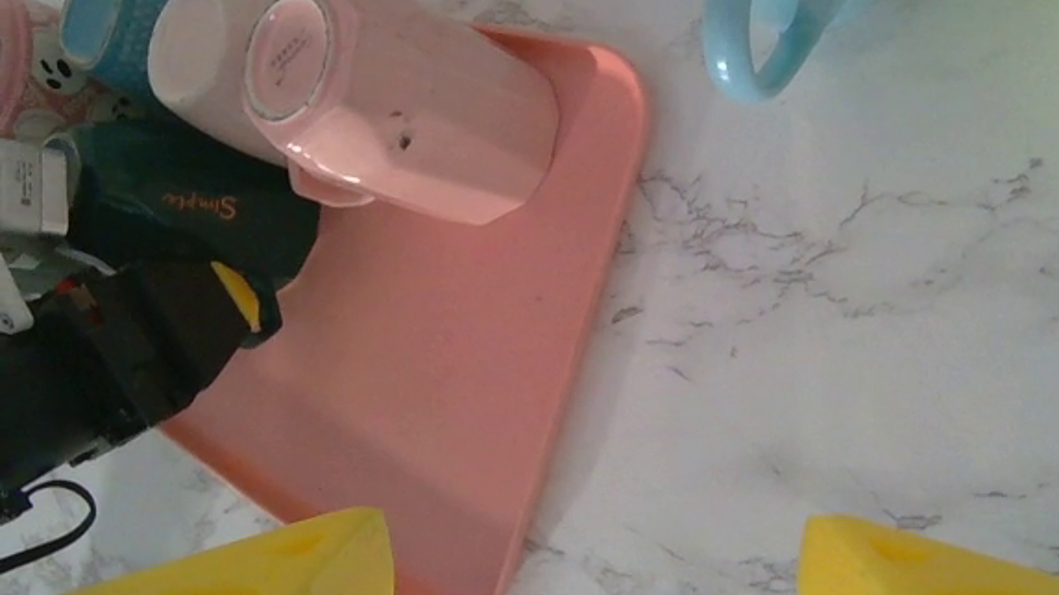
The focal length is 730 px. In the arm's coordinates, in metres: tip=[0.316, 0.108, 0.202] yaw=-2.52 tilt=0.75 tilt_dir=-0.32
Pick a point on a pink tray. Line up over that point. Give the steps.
Pink tray: pixel (464, 429)
Where the gripper would land: (852, 442)
Gap right in the image: about -0.171 m
Gap up in the image: about -0.002 m
Image right, in the arm's axes = (cos(yaw), sin(yaw)) = (cos(-2.52), sin(-2.52)) = (-0.813, -0.582)
Image up, in the arm's axes = (-sin(yaw), cos(yaw)) = (0.582, -0.813)
Move = gap right * image right + gap up * image up = -0.171 * (-0.813, -0.582) + (-0.002) * (0.582, -0.813) = (0.138, 0.101) m
New position = tip + move = (0.316, 0.108) + (0.138, 0.101) = (0.454, 0.209) m
Length of the move = sqrt(0.138^2 + 0.101^2) = 0.171 m
Lined up before the move (within 0.02 m)? 0.171 >= 0.02, so no
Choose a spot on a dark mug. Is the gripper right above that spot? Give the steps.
Dark mug: pixel (176, 200)
Where the gripper would land: (852, 442)
Gap right in the image: about -0.281 m
Gap up in the image: about 0.103 m
Image right, in the arm's axes = (cos(yaw), sin(yaw)) = (cos(-2.52), sin(-2.52)) = (-0.813, -0.582)
Image up, in the arm's axes = (-sin(yaw), cos(yaw)) = (0.582, -0.813)
Move = gap right * image right + gap up * image up = -0.281 * (-0.813, -0.582) + 0.103 * (0.582, -0.813) = (0.288, 0.080) m
New position = tip + move = (0.316, 0.108) + (0.288, 0.080) = (0.604, 0.188) m
Length of the move = sqrt(0.288^2 + 0.080^2) = 0.299 m
Lined up (within 0.02 m)? 0.299 >= 0.02, so no
